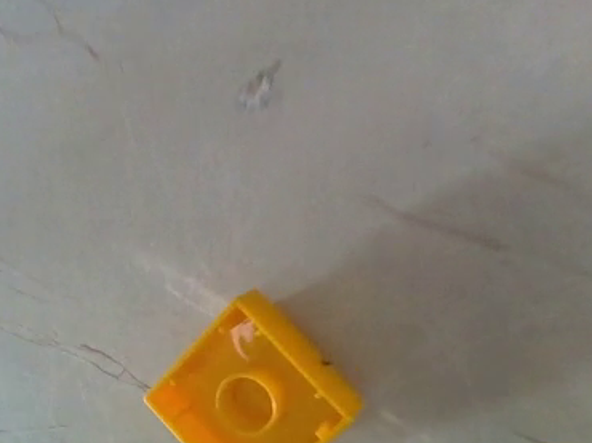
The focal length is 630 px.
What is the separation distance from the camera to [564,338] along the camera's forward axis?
0.113m

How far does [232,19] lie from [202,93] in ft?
0.052

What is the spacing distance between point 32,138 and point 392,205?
0.084 meters

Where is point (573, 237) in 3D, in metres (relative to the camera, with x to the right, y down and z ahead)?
(0.049, 0.003, 0.111)

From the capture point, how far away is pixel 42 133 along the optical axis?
0.144 m

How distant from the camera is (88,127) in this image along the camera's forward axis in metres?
0.140

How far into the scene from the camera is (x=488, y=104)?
0.114 meters

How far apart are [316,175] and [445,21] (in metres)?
0.037

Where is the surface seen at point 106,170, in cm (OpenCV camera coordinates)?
(-4.2, -1.1, 13.9)

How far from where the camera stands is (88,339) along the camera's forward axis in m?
0.145

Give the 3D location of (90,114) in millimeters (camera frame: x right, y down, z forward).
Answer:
(-45, -24, 139)

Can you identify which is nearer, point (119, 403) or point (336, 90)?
point (336, 90)

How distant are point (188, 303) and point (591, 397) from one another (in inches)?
3.23

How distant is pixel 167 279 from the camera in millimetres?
137

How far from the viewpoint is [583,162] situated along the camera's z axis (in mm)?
110

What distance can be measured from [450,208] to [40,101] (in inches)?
3.69

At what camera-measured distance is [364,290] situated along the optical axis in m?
0.124

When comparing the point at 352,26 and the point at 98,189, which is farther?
the point at 98,189

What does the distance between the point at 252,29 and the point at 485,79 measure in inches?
1.82

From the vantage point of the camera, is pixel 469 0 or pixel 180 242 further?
pixel 180 242

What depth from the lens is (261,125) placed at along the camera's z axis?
0.127 meters
